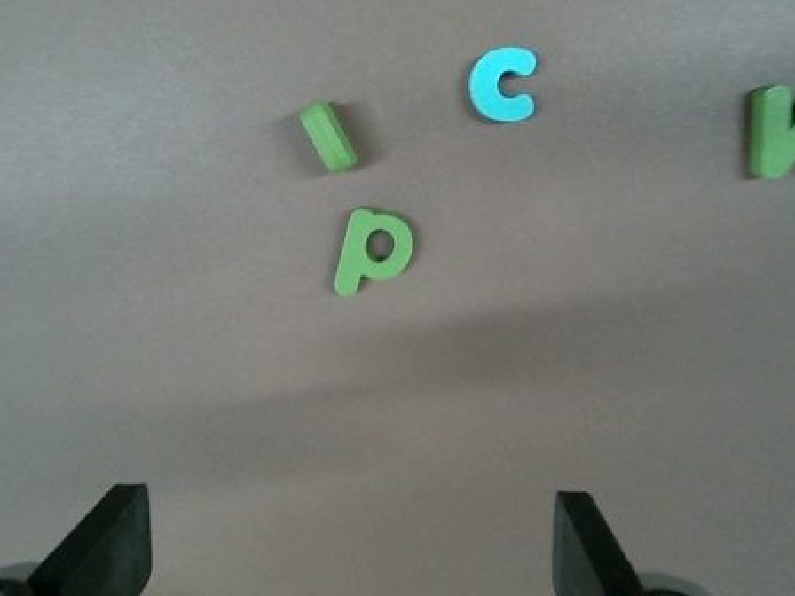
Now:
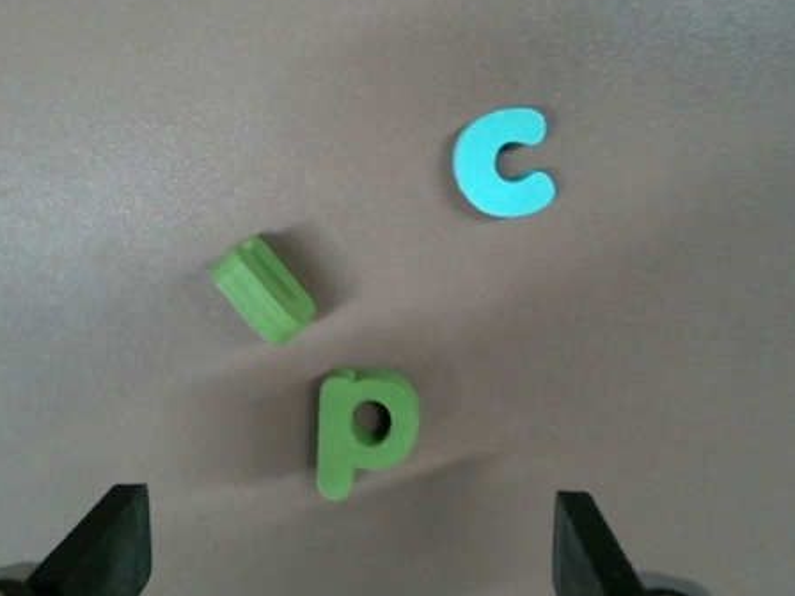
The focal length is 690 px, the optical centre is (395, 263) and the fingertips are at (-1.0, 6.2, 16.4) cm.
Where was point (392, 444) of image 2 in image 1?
[391, 263]
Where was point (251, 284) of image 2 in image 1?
[325, 125]
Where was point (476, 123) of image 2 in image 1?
[489, 53]
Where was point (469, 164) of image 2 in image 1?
[480, 80]
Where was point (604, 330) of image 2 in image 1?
[550, 213]
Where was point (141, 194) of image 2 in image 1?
[253, 59]
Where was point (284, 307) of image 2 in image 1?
[344, 146]
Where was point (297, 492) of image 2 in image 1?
[321, 287]
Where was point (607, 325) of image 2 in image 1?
[553, 210]
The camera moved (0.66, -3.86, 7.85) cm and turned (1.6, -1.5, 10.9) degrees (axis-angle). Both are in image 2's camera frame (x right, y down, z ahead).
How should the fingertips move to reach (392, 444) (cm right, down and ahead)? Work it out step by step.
Same point in image 1: (391, 263)
Lens distortion: small
Corrected for the turn = (391, 263) rotated by (-1.6, 1.5, -10.9) degrees = (411, 281)
Shift in y = 281 - 444 = -163 px
Pixels from centre = 281 - 263 = 18 px
Depth = (focal length * move down - pixels from centre * move ahead) / shift = (690 * (-3.86) - 18 * 7.85) / (-163) = (-2663.4 - 141.3) / (-163) = -2804.7 / (-163) = 17.2 cm
Right of the camera = (x - centre x) * depth / focal length = (392 - 395) * 17.2 / 690 = -0.1 cm
Down from the camera = (y - centre y) * depth / focal length = (444 - 263) * 17.2 / 690 = 4.5 cm
Offset = (right, down, depth) - fingertips = (-0.1, 4.5, 17.2) - (-1.0, 6.2, 16.4) = (0.9, -1.7, 0.8) cm
If I closed now, would that point be between the fingertips? maybe
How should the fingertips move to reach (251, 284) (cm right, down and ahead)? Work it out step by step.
Same point in image 1: (325, 125)
Lens distortion: small
Corrected for the turn = (325, 125) rotated by (-1.6, 1.5, -10.9) degrees = (321, 159)
Shift in y = 159 - 284 = -125 px
Pixels from centre = 159 - 263 = -104 px
Depth = (focal length * move down - pixels from centre * move ahead) / shift = (690 * (-3.86) - (-104) * 7.85) / (-125) = (-2663.4 - (-816.4)) / (-125) = -1847 / (-125) = 14.8 cm
Right of the camera = (x - centre x) * depth / focal length = (251 - 395) * 14.8 / 690 = -3.1 cm
Down from the camera = (y - centre y) * depth / focal length = (284 - 263) * 14.8 / 690 = 0.5 cm
Offset = (right, down, depth) - fingertips = (-3.1, 0.5, 14.8) - (-1.0, 6.2, 16.4) = (-2.1, -5.7, -1.6) cm
If I closed now, would that point be between the fingertips? no
